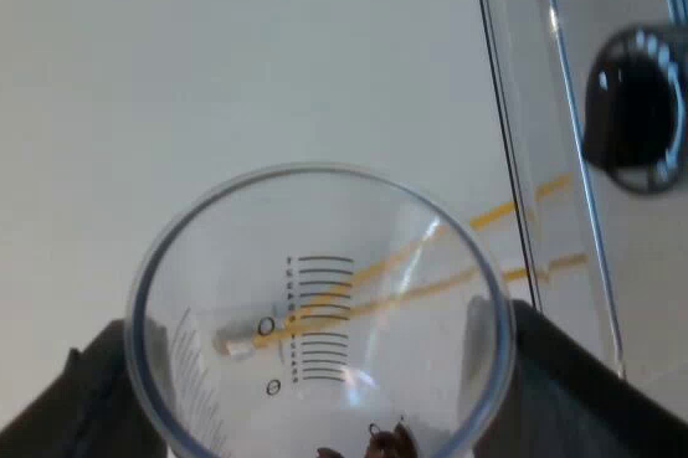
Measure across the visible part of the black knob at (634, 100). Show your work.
Physical span ≈ 3.4 cm
Edge pixels: (632, 190), (636, 26)
Span in pixels = √((636 - 632)² + (190 - 26)²) = 164 px
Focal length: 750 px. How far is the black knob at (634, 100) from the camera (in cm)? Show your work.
Distance = focal length · physical span / span in pixels = 750 · 3.4 / 164 = 15.5 cm
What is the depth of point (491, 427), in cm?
10.7
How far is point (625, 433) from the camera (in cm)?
7.9
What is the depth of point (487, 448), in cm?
11.0
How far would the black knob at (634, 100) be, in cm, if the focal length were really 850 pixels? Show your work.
Distance = focal length · physical span / span in pixels = 850 · 3.4 / 164 = 17.6 cm
